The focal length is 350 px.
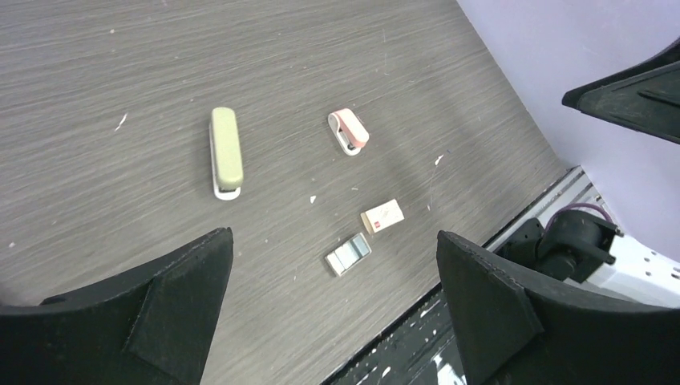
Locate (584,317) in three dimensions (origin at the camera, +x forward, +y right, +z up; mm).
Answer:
(60, 43, -21)

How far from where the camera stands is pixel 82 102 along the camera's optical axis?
38.3cm

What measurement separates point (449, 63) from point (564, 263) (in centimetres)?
40.8

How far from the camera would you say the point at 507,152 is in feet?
2.093

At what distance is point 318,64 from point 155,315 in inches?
19.63

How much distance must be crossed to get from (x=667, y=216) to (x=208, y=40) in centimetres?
83.5

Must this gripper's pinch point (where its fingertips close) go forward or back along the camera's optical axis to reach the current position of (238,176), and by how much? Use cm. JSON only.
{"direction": "forward", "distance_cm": 22.4}

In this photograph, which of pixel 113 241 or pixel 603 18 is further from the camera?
pixel 603 18

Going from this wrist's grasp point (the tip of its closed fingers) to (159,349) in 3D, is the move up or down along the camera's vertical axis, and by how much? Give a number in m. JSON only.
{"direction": "down", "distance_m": 0.022}

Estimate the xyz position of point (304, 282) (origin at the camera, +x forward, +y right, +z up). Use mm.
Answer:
(421, -43, -106)

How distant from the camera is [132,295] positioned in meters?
0.078

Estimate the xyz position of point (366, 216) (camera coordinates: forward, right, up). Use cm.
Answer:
(46.6, 3.5, -2.9)

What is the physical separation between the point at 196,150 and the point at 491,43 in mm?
631

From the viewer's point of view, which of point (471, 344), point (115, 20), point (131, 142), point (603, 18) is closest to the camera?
point (471, 344)

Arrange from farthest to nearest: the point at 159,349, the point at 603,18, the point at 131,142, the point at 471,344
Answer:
the point at 603,18 → the point at 131,142 → the point at 471,344 → the point at 159,349

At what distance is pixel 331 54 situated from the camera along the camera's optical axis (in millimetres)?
545

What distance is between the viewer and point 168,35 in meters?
0.448

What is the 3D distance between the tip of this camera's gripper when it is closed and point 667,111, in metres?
0.256

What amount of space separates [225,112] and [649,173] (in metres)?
0.732

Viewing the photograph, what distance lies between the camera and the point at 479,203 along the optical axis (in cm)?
57.2

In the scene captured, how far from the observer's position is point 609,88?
248 millimetres

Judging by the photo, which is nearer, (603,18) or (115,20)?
(115,20)

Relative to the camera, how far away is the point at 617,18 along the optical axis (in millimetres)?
549

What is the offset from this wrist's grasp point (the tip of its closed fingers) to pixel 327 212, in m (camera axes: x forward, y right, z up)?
(0.311, -0.014, -0.005)

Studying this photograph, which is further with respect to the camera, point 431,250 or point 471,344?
point 431,250

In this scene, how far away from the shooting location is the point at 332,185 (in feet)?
1.558

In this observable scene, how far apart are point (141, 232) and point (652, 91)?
0.462m
